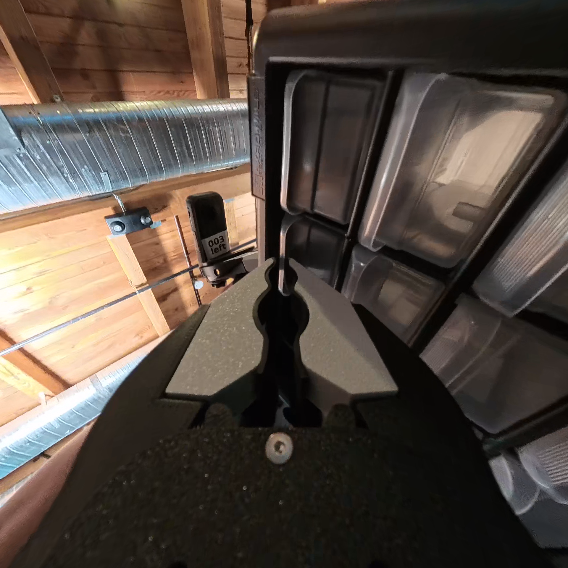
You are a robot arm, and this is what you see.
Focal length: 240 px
How far away from the viewer does the metal duct located at (123, 147) sit?
=> around 1.45m
Depth estimate for the point at (126, 264), please.
=> around 2.37m
Which one is more in the foreground, the point at (148, 307) or the point at (403, 95)?
=> the point at (403, 95)
How long would a straight line from the point at (123, 273) to the metal duct located at (123, 147) be?
=> around 1.66m
Along the viewing direction, how far away is the point at (508, 440)?
=> around 0.10m
Which object has the greater depth, the point at (217, 24) or the point at (123, 273)?
=> the point at (123, 273)
Roughly how far is the point at (403, 95) from the point at (508, 440) in the actual scene?
=> around 0.14m
